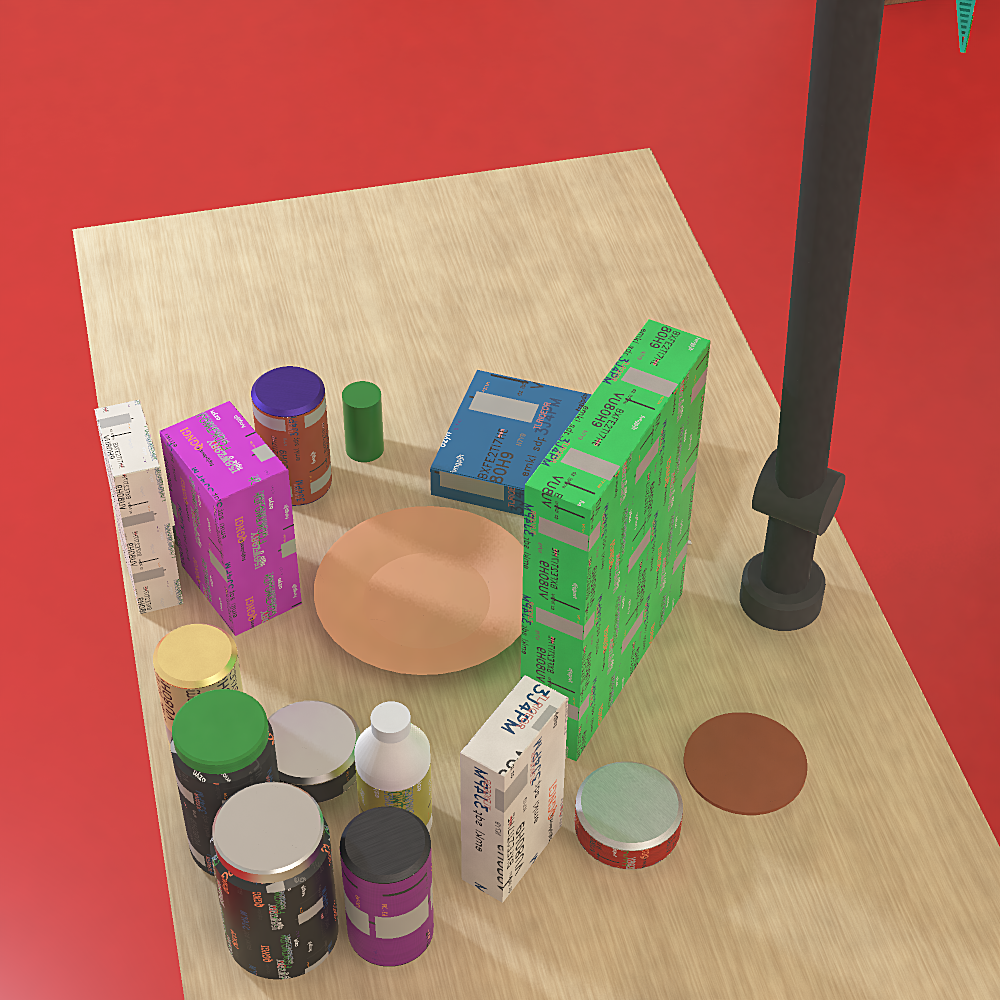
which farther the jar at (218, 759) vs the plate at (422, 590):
The plate.
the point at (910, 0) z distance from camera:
3.67 metres.
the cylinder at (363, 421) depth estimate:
1.80 metres.
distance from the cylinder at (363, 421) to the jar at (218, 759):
0.48 metres.
